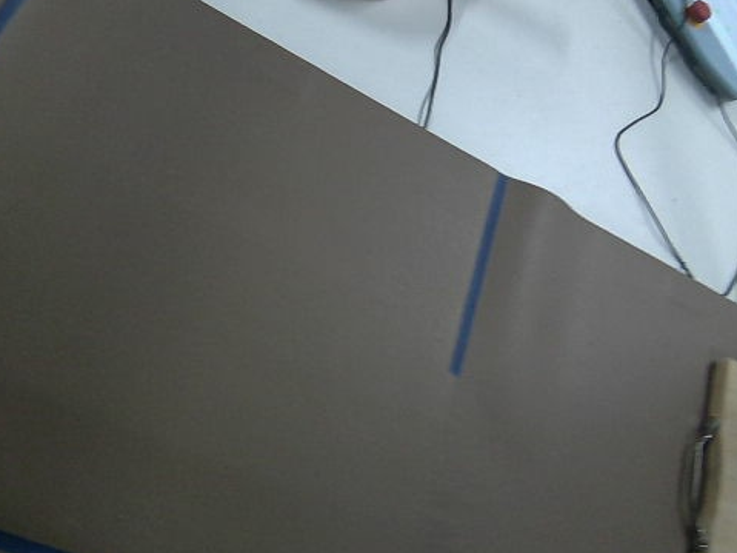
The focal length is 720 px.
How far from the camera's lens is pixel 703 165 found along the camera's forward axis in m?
0.939

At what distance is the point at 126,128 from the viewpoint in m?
0.506

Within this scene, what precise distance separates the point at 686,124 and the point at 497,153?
0.332 metres

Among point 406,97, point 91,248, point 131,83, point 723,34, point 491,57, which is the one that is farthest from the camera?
point 723,34

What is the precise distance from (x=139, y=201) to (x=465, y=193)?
0.914ft

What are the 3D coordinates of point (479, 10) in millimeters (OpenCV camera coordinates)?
(131, -315, 834)

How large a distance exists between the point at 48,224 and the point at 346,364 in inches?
9.00

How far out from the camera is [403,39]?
30.23 inches

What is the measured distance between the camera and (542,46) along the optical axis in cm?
86.6

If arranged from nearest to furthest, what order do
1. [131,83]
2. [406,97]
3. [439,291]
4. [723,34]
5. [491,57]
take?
[131,83], [439,291], [406,97], [491,57], [723,34]

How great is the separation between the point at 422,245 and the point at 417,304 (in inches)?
2.00

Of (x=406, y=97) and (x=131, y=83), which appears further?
(x=406, y=97)

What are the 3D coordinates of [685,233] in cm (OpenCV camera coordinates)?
(39.5, -5.4, 88.6)

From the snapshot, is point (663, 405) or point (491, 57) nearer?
point (663, 405)

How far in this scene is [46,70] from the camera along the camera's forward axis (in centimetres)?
49.0

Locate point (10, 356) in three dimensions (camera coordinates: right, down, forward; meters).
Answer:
(-0.219, 0.049, 0.441)

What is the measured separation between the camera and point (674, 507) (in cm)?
64.6

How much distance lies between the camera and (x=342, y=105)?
59.2cm

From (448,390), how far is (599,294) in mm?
196

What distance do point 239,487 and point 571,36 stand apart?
0.695m

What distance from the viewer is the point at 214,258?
513mm

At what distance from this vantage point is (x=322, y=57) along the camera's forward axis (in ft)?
2.319

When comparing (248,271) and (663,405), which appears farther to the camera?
(663,405)
